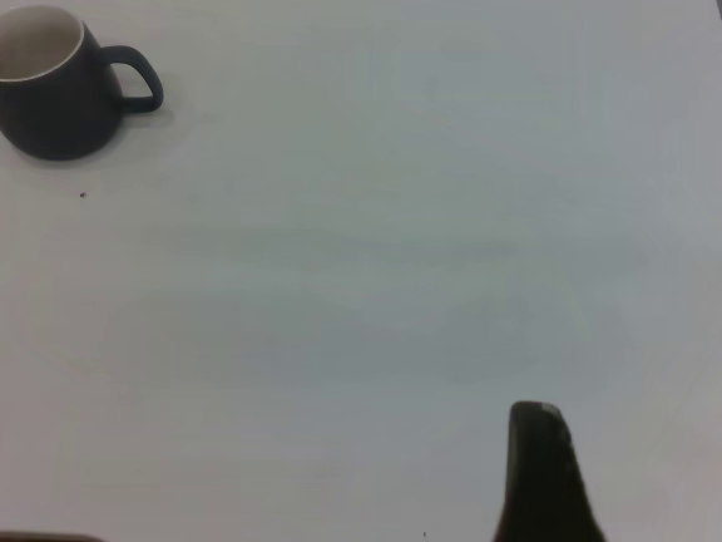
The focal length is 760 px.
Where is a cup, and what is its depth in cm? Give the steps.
Position in the image: (65, 106)
Endpoints: (81, 20), (81, 156)
Span in pixels = 156 - 20 = 136 px
True span ≈ 10.3 cm
Depth = focal length · true span / span in pixels = 760 · 10.3 / 136 = 57.6 cm
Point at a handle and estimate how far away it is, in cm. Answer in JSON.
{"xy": [127, 55], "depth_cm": 56.8}
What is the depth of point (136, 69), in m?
0.578
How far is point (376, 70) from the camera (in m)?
0.645
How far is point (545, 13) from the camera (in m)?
0.681
